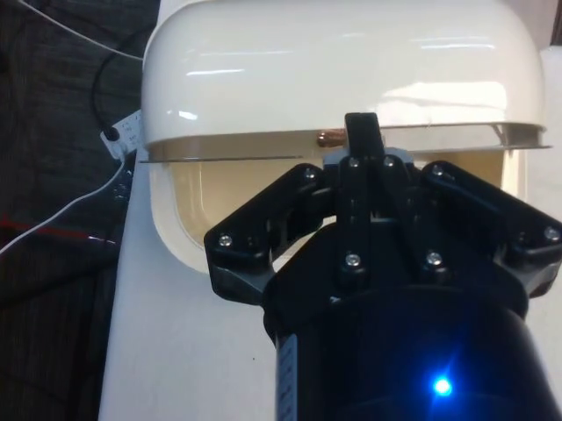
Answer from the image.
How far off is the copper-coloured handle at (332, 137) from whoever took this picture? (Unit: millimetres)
373 mm

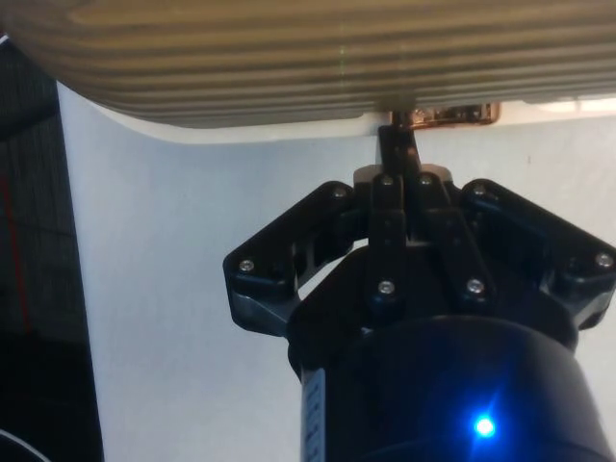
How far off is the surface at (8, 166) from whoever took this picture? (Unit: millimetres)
1361 mm

